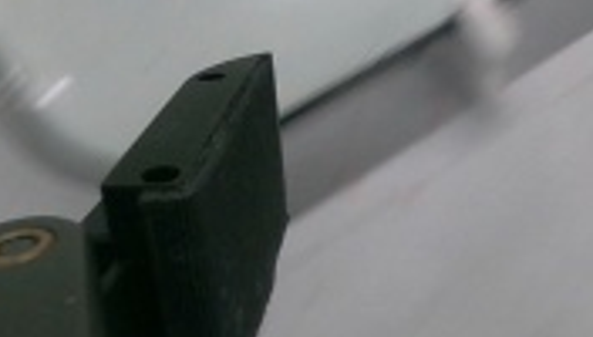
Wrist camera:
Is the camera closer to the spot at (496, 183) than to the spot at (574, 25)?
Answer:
Yes
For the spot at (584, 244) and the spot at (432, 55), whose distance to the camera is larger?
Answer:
The spot at (432, 55)
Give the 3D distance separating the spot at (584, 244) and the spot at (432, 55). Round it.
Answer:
8cm
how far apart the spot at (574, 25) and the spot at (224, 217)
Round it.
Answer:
19cm
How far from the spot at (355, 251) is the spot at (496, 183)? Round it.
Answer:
4cm
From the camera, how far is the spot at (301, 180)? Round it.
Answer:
21cm
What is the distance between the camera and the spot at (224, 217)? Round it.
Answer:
9cm
